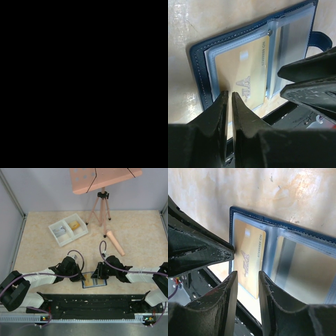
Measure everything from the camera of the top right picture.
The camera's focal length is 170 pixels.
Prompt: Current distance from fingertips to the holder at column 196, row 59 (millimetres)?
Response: 47

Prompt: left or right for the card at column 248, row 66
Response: right

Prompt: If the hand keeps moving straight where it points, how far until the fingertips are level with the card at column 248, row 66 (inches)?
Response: 1.0

